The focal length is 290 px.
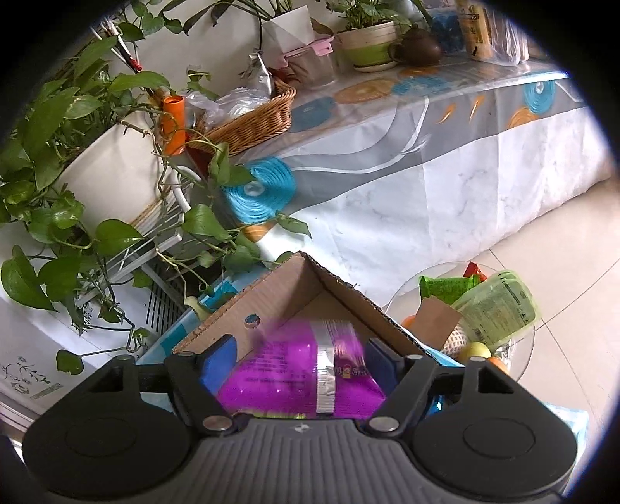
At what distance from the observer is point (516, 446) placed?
0.123 ft

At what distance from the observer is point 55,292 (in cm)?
24.1

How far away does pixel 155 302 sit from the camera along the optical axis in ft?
2.134

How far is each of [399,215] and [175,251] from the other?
0.372 metres

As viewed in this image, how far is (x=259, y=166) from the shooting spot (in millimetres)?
381

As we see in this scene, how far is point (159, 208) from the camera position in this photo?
36.0 cm

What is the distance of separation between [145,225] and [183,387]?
0.354 metres

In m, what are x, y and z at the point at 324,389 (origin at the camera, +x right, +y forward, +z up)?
(0.009, 0.114, -0.052)

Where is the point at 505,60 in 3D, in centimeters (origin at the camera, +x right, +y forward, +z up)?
(40.5, 35.1, 40.8)

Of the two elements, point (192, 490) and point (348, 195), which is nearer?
point (192, 490)

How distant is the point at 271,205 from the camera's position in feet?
1.394

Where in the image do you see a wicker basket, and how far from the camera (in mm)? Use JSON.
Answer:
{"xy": [252, 120], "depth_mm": 390}

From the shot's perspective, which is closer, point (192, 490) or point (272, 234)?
point (192, 490)

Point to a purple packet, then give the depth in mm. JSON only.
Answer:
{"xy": [287, 380], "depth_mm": 116}

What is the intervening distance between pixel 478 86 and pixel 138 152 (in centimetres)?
52.1

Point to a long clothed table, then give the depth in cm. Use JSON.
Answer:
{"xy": [426, 163], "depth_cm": 41.9}

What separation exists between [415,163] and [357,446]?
452mm

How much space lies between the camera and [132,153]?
0.310m

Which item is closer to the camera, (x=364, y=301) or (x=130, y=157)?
(x=364, y=301)

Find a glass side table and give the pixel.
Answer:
(515,349)

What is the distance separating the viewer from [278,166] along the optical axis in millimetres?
382
